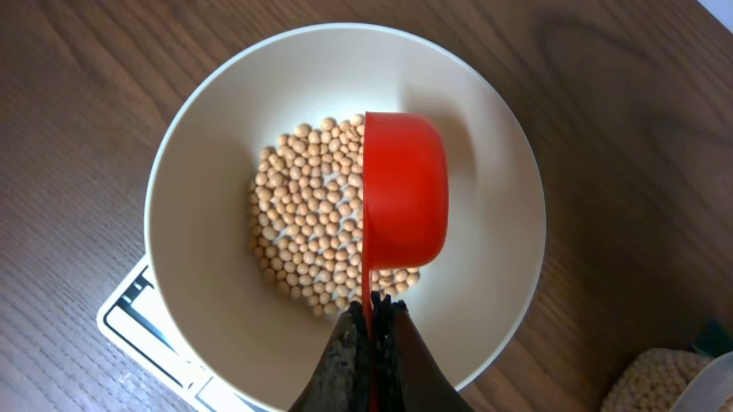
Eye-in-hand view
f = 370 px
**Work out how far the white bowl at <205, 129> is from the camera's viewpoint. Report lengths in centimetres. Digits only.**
16.1

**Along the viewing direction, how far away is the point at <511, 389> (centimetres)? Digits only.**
26.3

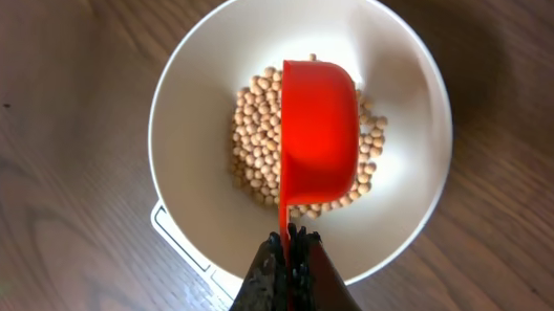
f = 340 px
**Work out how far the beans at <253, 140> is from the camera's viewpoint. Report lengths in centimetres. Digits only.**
24.5

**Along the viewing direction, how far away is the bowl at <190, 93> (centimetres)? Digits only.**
22.2

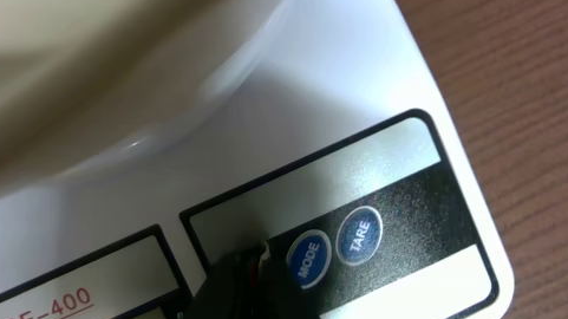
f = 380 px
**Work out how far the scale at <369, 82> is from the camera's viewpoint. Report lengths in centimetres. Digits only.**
9.8

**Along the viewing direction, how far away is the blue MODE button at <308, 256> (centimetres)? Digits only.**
10.0

